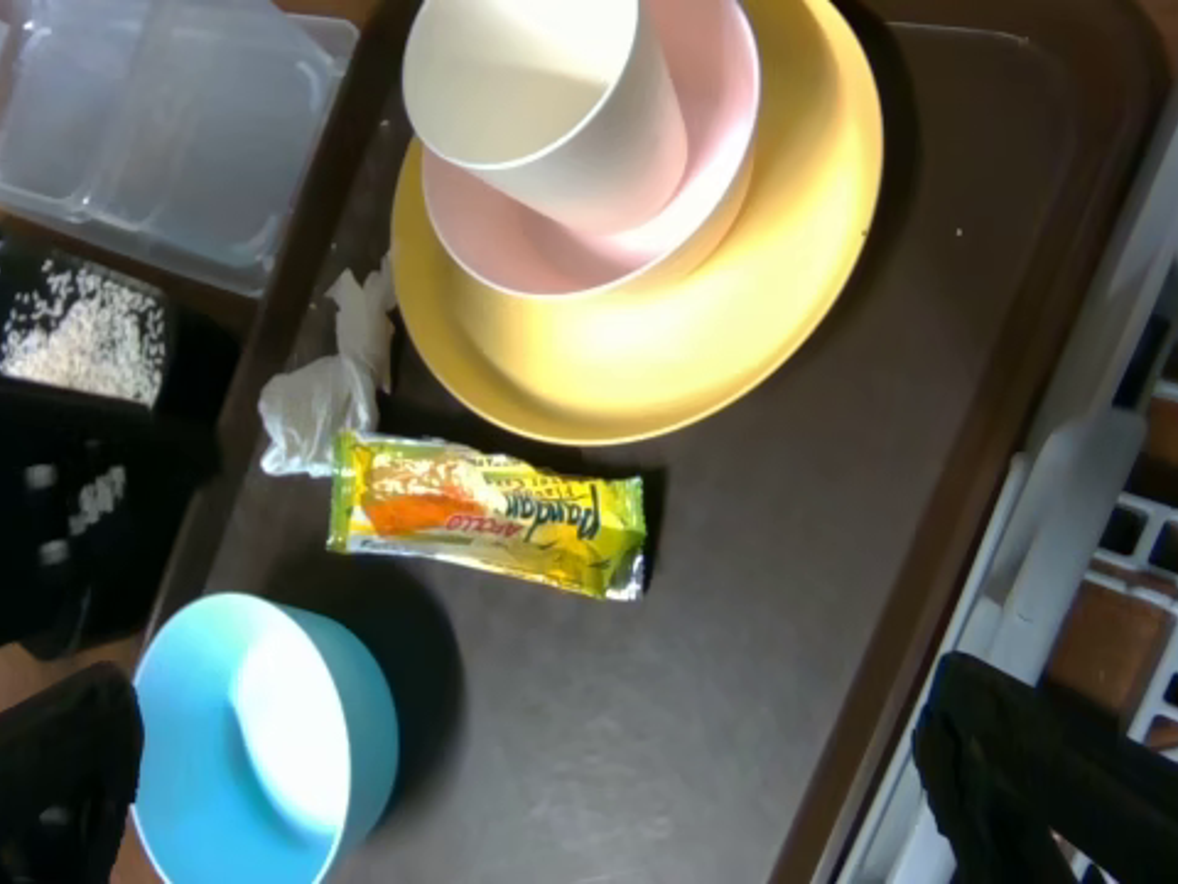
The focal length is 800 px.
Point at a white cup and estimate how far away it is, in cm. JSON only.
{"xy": [536, 77], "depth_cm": 23.1}
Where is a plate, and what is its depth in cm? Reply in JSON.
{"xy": [597, 369], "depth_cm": 29.5}
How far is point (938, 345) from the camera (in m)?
0.243
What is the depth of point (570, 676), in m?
0.287
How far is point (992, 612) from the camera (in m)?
0.158
